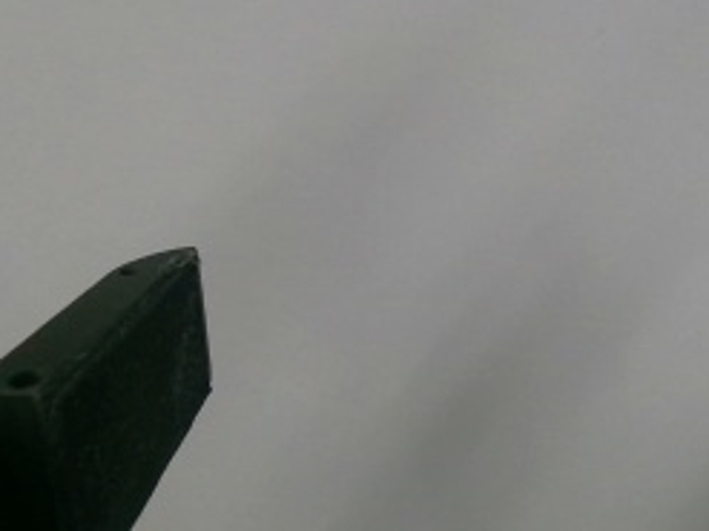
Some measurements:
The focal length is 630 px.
For my depth test, please say which of the point at x=348, y=429 and the point at x=498, y=24 is the farther object.
the point at x=498, y=24
Estimate the true distance between the point at x=12, y=282 and the point at x=498, y=24. Round it.
0.20 metres
please estimate depth for the point at x=658, y=265
Round it.
0.17 metres
For this image, determine the depth of the point at x=397, y=457. Round it.
0.18 metres
